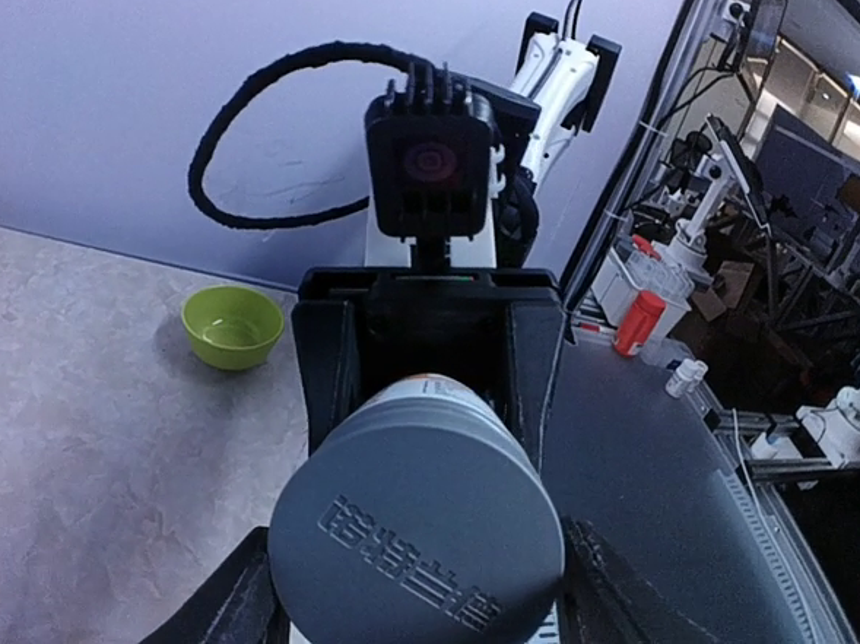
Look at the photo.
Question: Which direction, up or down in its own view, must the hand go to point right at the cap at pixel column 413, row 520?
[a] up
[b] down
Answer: [a]

